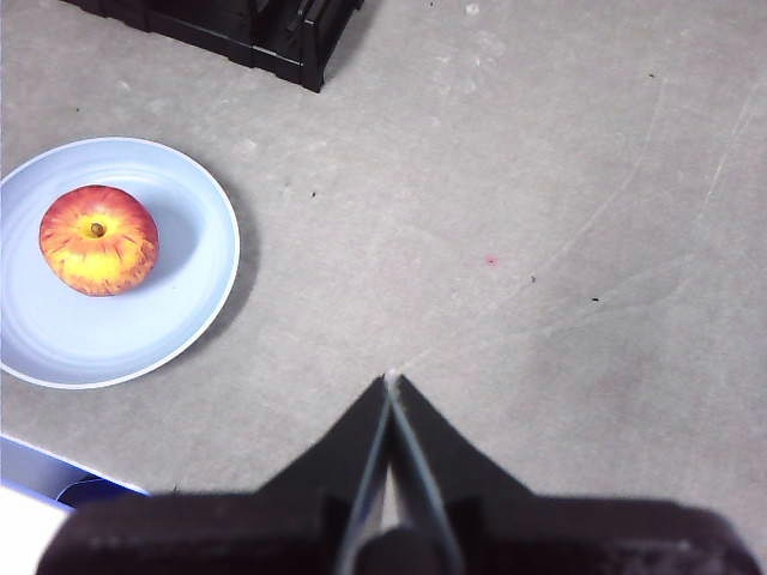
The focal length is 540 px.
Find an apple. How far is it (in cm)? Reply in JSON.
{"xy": [100, 242], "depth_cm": 35.8}
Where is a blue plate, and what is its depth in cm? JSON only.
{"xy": [70, 340], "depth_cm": 39.6}
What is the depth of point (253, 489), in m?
0.38
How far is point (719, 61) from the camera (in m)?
0.55
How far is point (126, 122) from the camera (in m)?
0.47
